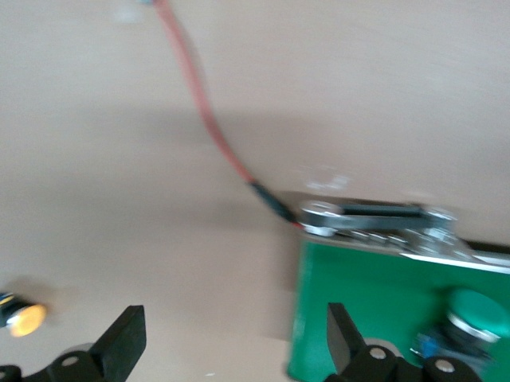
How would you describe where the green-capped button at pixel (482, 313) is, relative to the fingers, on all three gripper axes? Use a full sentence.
The arm brings its fingertips to the green-capped button at pixel (482, 313) by translating the gripper 18 centimeters to the right, 4 centimeters down and 7 centimeters forward.
